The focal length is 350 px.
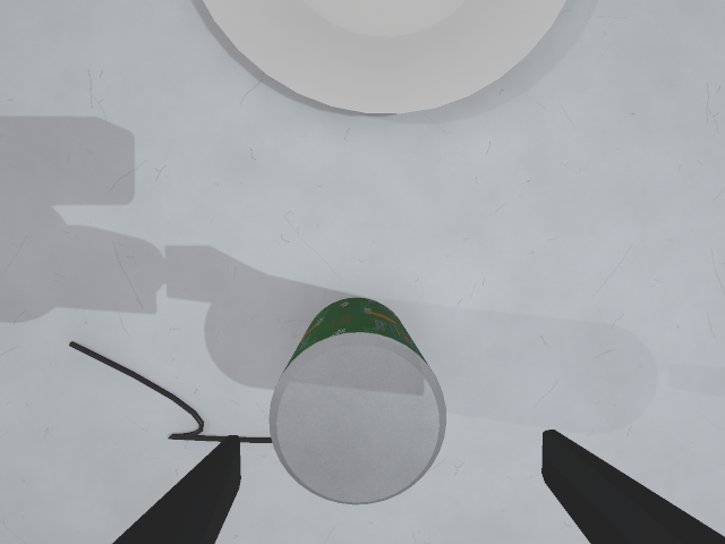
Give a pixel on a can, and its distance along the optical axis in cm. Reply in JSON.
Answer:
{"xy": [357, 407], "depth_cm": 14.2}

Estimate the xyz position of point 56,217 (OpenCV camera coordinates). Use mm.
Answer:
(-210, -38, 240)

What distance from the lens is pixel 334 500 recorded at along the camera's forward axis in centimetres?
14.6

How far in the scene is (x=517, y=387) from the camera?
10.11 inches

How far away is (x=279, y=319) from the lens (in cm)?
24.9

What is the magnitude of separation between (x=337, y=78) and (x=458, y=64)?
0.08 meters

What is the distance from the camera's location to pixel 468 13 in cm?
23.2

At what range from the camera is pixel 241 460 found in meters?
0.26

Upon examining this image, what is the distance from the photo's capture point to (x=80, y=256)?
9.55 inches

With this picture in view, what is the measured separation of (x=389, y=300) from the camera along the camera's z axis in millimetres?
250

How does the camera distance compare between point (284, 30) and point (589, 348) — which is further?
point (589, 348)

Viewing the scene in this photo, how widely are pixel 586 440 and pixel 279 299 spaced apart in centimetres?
24.9

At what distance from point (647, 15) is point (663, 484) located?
0.34m

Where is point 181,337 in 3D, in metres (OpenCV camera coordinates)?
(-0.128, 0.046, 0.248)

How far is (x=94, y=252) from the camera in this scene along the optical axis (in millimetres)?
243

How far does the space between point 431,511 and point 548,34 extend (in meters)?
0.35
